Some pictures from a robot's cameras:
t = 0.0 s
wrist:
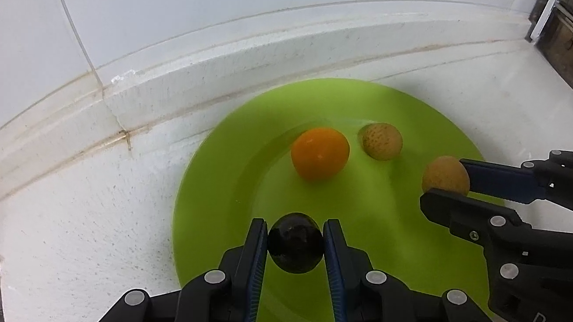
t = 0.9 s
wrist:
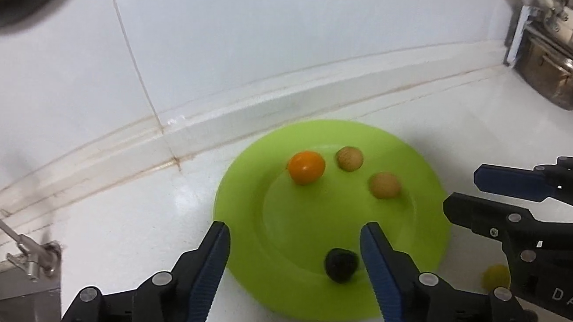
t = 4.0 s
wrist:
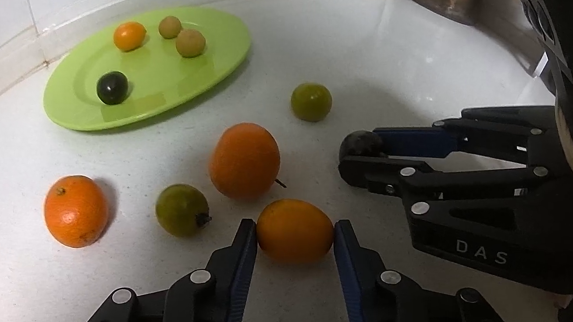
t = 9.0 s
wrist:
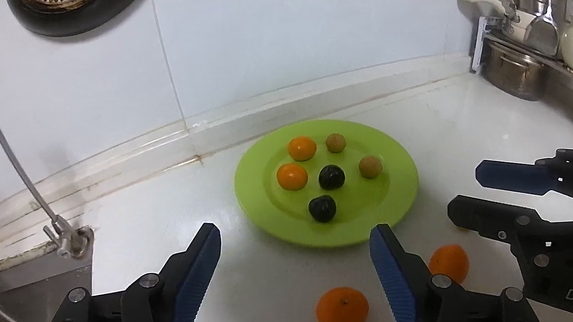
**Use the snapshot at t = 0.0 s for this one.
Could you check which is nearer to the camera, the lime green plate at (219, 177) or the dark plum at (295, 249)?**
Looks like the dark plum.

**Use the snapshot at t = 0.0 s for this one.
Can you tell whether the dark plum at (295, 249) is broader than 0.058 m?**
No

